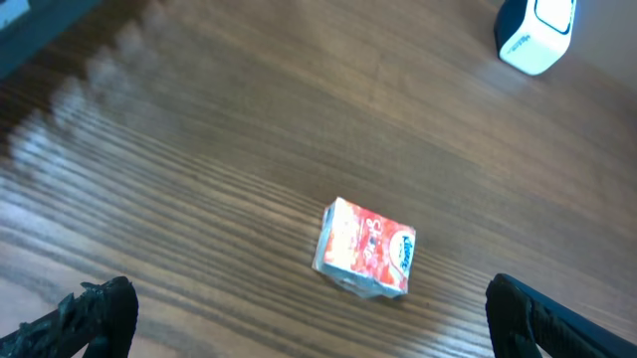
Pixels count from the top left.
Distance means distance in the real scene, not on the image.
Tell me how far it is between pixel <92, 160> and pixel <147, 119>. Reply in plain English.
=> They're about 49 millimeters apart.
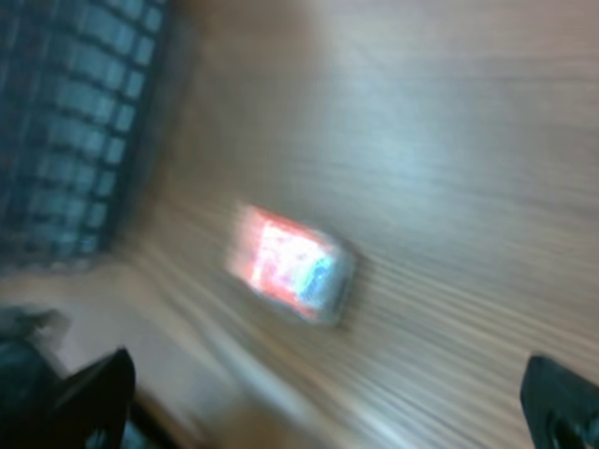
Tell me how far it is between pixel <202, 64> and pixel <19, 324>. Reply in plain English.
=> They're about 302 millimeters apart.
